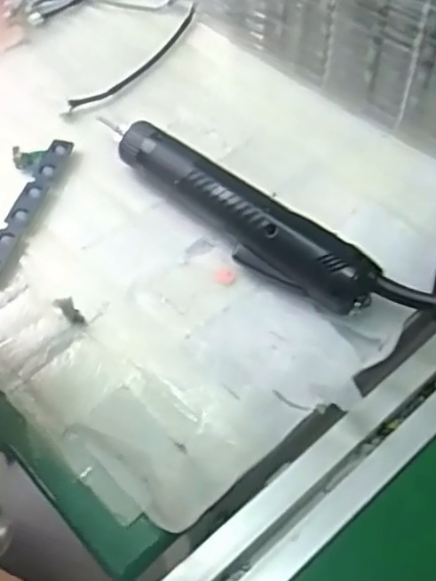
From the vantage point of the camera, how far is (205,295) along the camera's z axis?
41.3 centimetres

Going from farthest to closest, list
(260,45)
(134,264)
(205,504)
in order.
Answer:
1. (260,45)
2. (134,264)
3. (205,504)

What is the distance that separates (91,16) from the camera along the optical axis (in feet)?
1.933

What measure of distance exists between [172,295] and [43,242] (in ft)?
0.314

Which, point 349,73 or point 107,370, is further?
point 349,73

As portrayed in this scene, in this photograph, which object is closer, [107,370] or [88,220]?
[107,370]

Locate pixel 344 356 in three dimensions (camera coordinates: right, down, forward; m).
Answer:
(0.071, 0.037, 0.376)

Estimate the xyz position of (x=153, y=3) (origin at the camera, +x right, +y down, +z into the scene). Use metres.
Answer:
(-0.059, -0.263, 0.608)

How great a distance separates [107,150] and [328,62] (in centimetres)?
18.4

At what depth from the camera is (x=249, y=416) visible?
0.360 m

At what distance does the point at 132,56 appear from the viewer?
1.800 feet

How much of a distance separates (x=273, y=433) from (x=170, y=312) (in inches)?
3.93

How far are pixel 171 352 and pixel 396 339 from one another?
128mm

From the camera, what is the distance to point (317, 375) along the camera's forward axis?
1.207 ft

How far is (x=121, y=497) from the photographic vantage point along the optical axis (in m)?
0.341

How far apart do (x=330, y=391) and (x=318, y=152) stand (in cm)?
20.4

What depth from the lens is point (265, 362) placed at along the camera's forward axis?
0.376 meters

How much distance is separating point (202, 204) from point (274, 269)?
0.070 metres

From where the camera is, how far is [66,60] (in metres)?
0.540

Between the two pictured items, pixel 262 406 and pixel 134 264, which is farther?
pixel 134 264

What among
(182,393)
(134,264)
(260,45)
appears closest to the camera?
(182,393)

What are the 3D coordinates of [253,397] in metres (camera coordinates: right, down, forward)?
(0.019, 0.058, 0.366)

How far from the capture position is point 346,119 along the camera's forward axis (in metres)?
0.508
